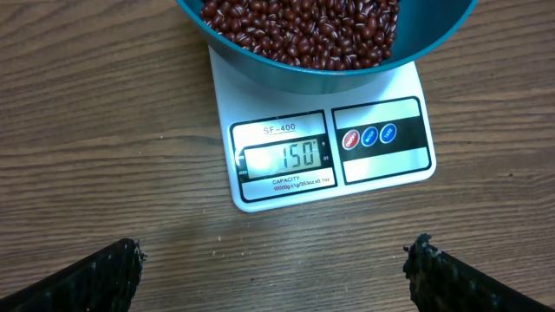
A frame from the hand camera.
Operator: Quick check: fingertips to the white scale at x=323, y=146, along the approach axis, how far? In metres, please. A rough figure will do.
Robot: 0.11
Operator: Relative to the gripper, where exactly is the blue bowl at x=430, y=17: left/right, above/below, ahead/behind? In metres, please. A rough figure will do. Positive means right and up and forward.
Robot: (0.09, 0.07, 0.11)
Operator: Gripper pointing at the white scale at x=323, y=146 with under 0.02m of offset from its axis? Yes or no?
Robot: No
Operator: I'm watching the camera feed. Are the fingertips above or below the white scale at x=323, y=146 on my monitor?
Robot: Below
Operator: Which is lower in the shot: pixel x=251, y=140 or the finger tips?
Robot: The finger tips
